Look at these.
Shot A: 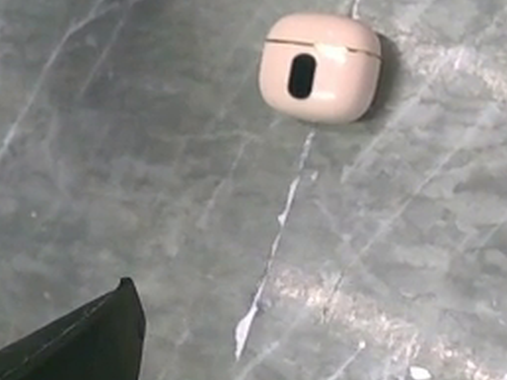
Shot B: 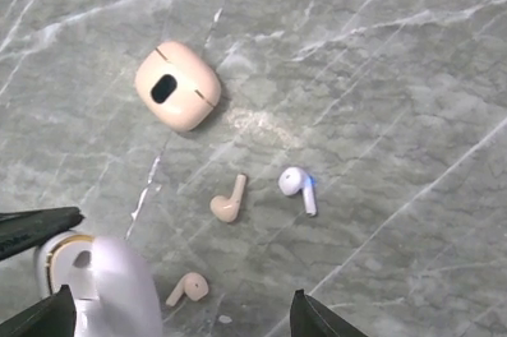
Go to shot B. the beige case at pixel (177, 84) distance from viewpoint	0.305 metres
